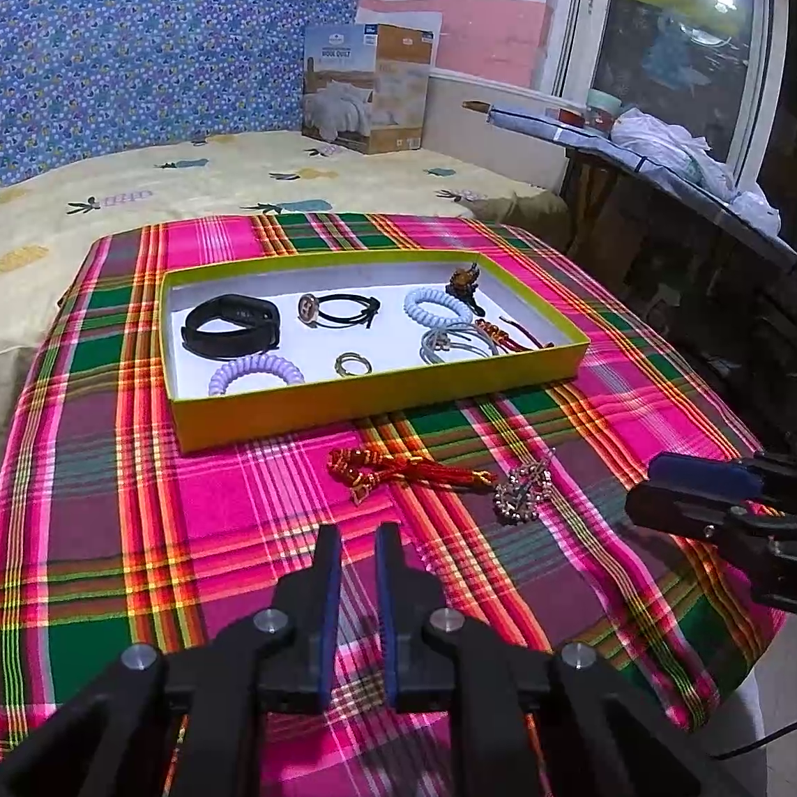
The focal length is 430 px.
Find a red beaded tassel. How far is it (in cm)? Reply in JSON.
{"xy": [344, 464], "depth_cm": 20.4}
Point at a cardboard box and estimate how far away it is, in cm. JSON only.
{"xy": [362, 73], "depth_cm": 110.1}
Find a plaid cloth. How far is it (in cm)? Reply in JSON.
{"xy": [118, 539], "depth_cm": 16.4}
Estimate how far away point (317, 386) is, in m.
0.205
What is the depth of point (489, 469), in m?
0.223
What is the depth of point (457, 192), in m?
0.993
